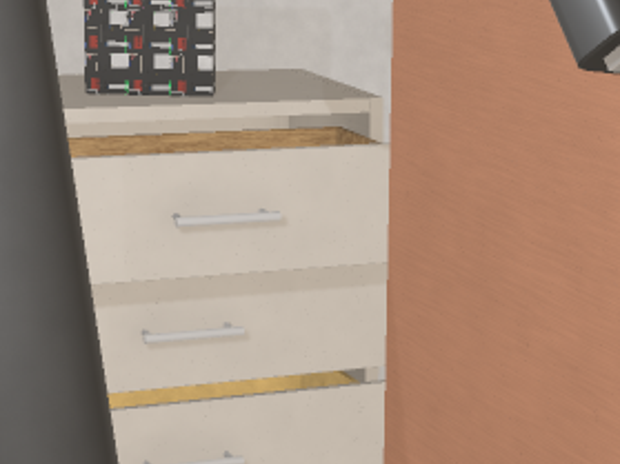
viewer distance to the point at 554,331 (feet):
3.9
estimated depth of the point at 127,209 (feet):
7.8
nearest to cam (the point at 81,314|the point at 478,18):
point at 81,314
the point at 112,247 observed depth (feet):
7.8
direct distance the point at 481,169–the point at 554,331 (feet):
0.4
